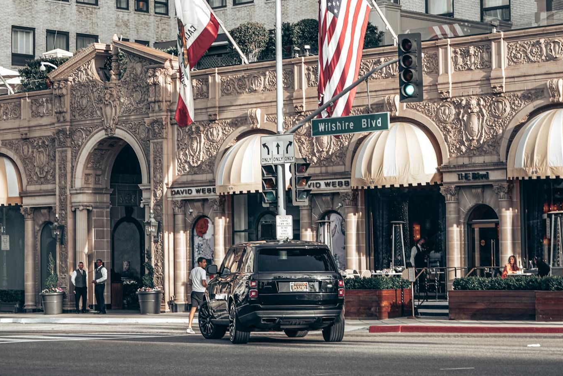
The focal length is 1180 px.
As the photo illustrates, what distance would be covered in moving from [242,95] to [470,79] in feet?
25.6

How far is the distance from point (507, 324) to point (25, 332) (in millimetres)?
11620

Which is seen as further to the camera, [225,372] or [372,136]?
[372,136]

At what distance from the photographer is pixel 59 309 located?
3924 centimetres

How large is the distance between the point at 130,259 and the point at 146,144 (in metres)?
5.45

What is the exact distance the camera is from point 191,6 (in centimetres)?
3231

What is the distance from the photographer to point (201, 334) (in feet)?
83.9

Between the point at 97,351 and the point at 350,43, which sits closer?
the point at 97,351

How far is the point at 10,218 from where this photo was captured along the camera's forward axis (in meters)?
43.7

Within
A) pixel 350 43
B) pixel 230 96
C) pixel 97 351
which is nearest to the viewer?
pixel 97 351

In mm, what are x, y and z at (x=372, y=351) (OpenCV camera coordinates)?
(1509, 2717, 19810)

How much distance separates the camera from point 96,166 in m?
40.9

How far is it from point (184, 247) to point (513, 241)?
1142 centimetres

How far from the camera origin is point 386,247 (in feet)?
112

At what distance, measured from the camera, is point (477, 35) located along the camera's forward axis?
31.9m

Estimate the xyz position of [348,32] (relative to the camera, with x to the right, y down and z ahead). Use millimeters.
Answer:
(1707, -3948, 29960)

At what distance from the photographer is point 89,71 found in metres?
40.2

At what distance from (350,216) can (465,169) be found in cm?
393

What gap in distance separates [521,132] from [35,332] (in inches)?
529

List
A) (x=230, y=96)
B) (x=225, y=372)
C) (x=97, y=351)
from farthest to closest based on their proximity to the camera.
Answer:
(x=230, y=96)
(x=97, y=351)
(x=225, y=372)

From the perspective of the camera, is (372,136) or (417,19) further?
(417,19)

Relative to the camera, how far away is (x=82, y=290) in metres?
38.9

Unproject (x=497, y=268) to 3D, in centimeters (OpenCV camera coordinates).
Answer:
(578, 215, 3180)
